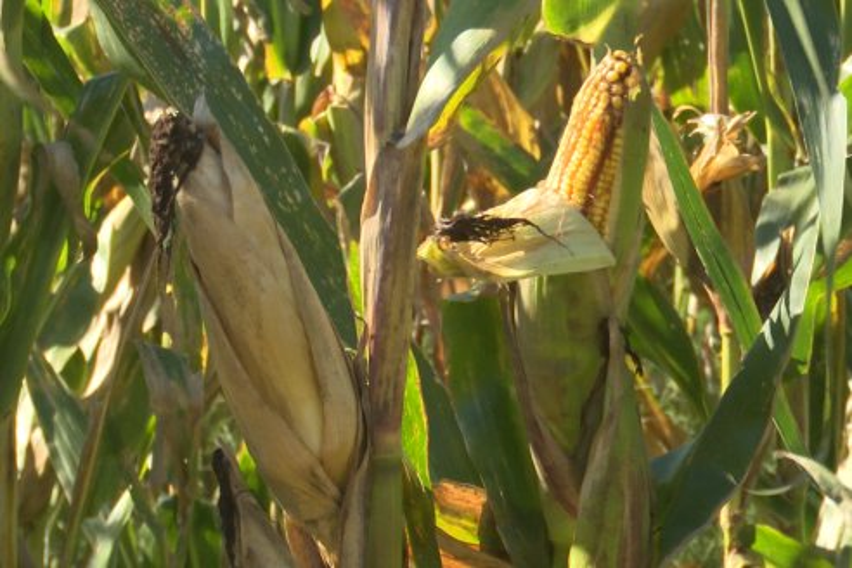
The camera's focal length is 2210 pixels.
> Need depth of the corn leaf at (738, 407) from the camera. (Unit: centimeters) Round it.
Its depth is about 119 cm.
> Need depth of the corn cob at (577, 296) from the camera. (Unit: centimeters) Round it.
Its depth is about 116 cm.
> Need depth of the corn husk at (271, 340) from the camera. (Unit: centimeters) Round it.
Its depth is about 104 cm.
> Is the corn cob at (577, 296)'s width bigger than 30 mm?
yes
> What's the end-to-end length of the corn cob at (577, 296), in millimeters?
About 235 mm, I think.
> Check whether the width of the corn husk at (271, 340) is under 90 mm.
yes
